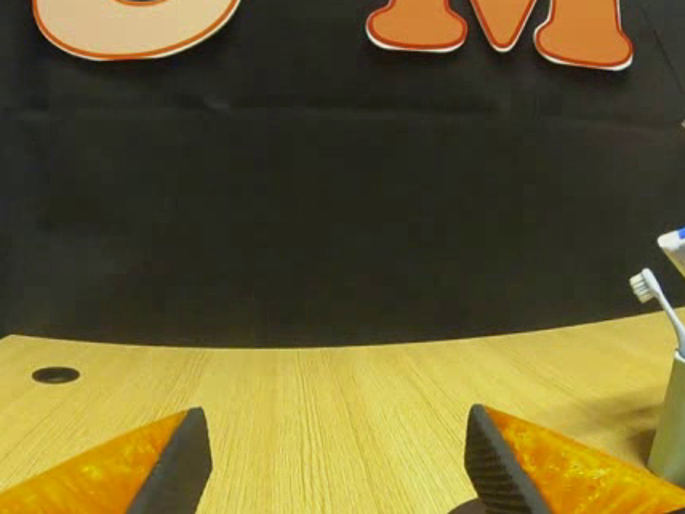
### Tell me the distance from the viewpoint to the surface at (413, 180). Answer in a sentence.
The image puts the surface at (413, 180) at a depth of 22.2 in.

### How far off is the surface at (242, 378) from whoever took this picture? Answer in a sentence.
In this image, the depth of the surface at (242, 378) is roughly 20.1 in.

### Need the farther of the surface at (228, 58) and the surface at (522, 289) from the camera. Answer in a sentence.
Between the surface at (228, 58) and the surface at (522, 289), the one lying at greater depth is the surface at (522, 289).

